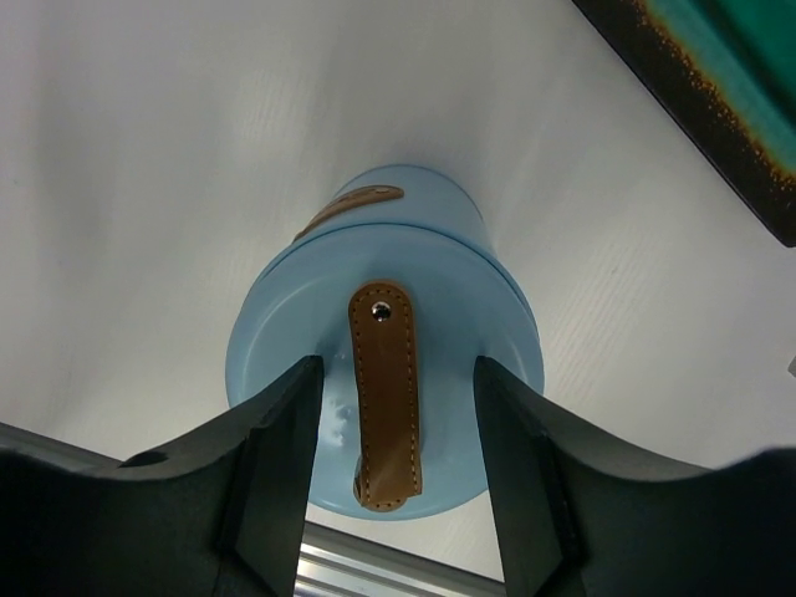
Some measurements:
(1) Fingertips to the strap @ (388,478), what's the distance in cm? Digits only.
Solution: 3.5
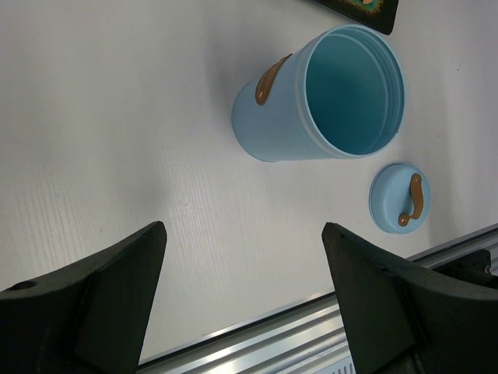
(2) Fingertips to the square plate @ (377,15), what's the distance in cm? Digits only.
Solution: 41.2
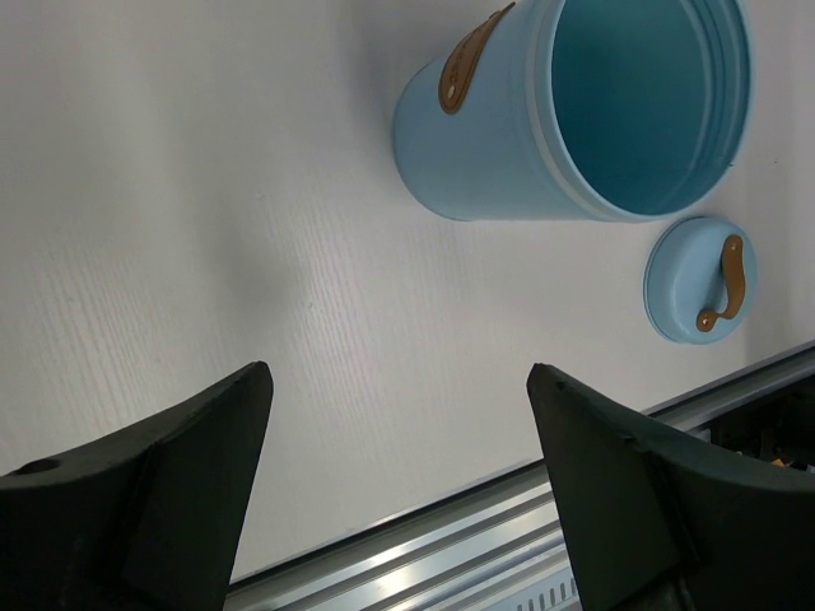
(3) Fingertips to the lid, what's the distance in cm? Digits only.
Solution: 34.6
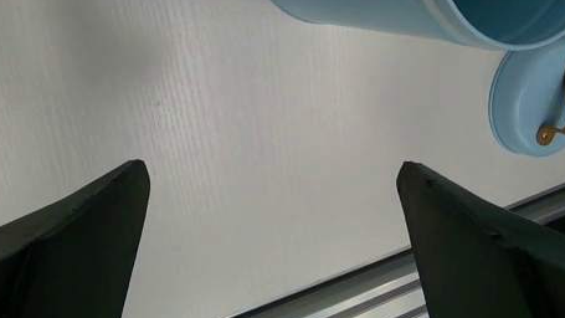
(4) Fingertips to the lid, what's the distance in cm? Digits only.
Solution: 32.8
